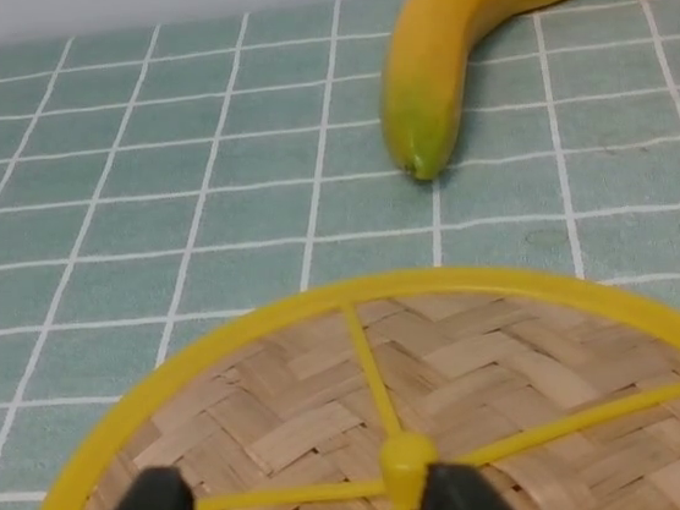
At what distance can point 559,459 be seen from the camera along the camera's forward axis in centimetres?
28.6

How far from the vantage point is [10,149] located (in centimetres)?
50.5

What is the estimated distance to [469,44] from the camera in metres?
0.473

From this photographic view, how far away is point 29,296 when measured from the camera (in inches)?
16.36

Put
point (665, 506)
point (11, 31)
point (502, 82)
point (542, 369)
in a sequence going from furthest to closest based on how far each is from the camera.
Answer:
point (11, 31), point (502, 82), point (542, 369), point (665, 506)

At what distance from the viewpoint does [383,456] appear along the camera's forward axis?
0.297 m

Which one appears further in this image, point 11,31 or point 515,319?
point 11,31

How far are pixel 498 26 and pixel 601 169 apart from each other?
0.124 m

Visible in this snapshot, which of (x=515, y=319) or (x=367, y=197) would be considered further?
(x=367, y=197)

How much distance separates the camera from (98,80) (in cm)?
54.3

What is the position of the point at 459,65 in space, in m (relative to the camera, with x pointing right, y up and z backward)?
(0.048, 0.076, -0.447)

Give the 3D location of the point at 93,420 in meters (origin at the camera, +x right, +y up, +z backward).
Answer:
(-0.080, -0.054, -0.355)

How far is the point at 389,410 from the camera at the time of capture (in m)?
0.314

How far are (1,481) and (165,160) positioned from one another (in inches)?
6.98

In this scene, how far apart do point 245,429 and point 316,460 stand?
0.027 m

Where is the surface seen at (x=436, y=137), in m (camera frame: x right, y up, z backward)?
(0.036, 0.044, -0.418)

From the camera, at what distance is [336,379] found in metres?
0.330

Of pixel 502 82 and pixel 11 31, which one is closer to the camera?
pixel 502 82

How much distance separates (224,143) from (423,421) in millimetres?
207

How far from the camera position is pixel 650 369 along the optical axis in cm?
31.2

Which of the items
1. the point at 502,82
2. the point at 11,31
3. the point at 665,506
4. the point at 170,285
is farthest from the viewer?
the point at 11,31

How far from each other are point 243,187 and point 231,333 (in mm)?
105

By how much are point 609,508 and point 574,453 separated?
21 millimetres
